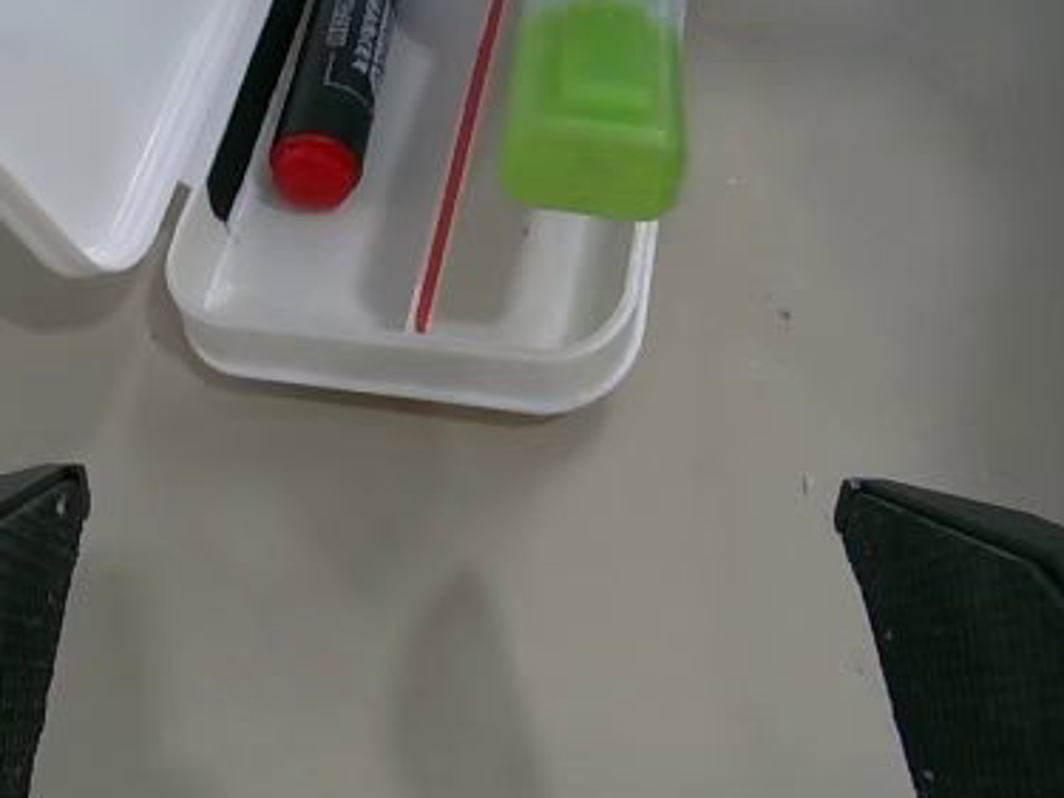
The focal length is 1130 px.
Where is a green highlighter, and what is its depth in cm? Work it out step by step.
Pixel: (597, 134)
Endpoints: (522, 23), (680, 41)
Size in the image = sqrt((680 - 522)**2 + (41 - 23)**2) = 159 px
Real size ~ 2.1 cm
Distance from the camera = focal length * real size / size in the image = 1130 * 2.1 / 159 = 14.9 cm
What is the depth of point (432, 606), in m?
0.184
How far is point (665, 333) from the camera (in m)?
0.206
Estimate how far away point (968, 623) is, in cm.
8.2
